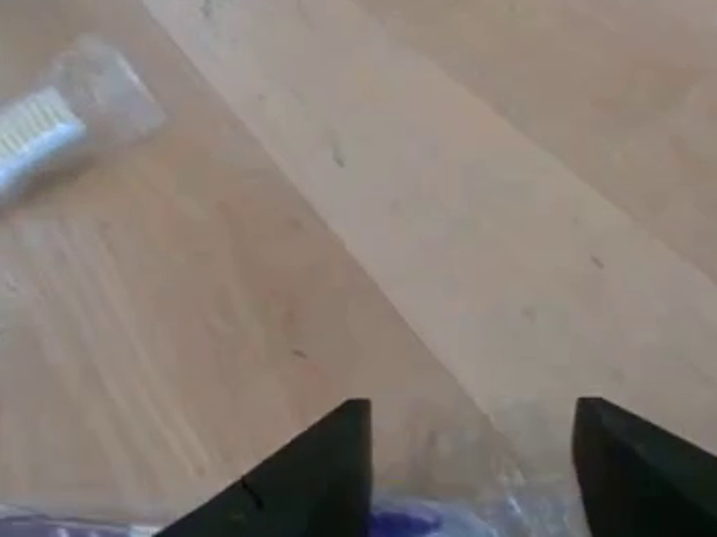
Q1. Should the jaws be shifted right to match up with the toothbrush at 33,132? Answer yes or no.
A1. No.

Q2. How far ahead, along the approach direction, is the toothbrush at 33,132 from the gripper fingers in millimeters? Answer in a sentence.
A2. Along the tool axis, the toothbrush at 33,132 sits beyond the tool tip by 92 millimetres.

